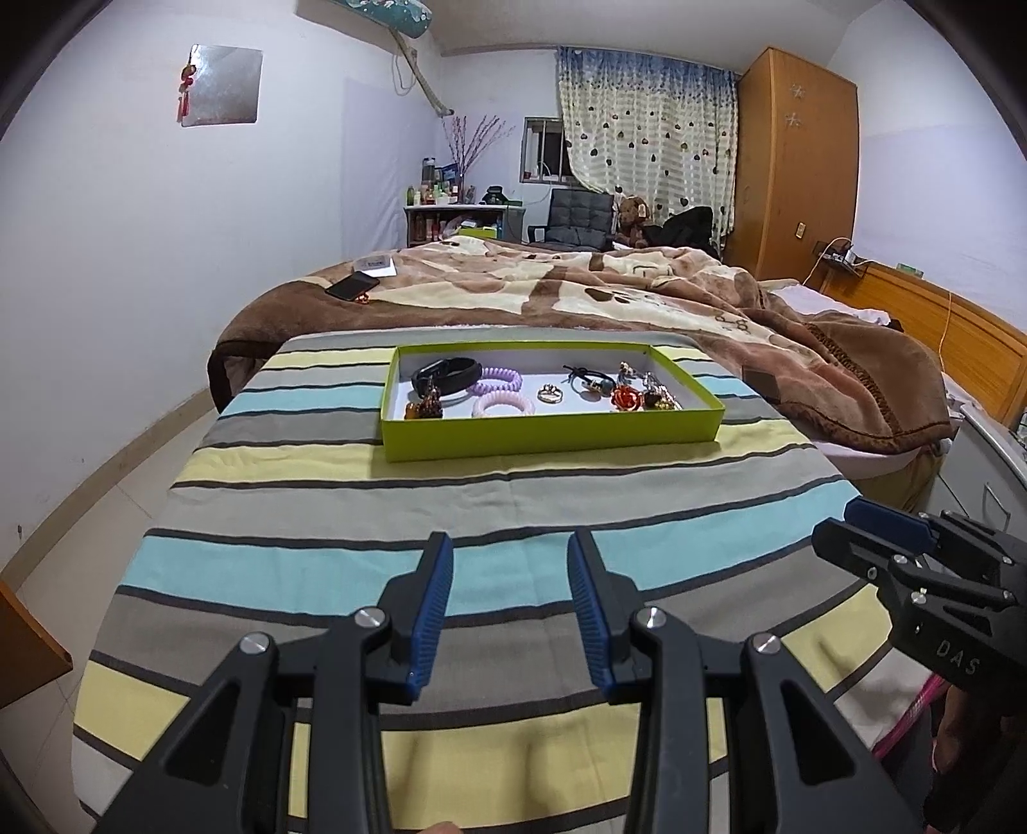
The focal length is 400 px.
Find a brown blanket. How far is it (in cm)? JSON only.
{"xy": [672, 294], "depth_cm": 110.1}
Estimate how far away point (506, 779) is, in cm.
10.8
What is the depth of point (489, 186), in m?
2.460
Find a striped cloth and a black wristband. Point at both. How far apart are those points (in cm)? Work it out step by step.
Striped cloth: pixel (287, 522), depth ≈ 21.3 cm
Black wristband: pixel (468, 372), depth ≈ 34.7 cm
Offset in the image plane ≈ 15.1 cm
Depth offset = 34.7 - 21.3 = 13.4 cm
Distance = sqrt(offset in the image plane^2 + depth offset^2) = sqrt(15.1^2 + 13.4^2) = 20.2 cm
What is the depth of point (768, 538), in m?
0.219
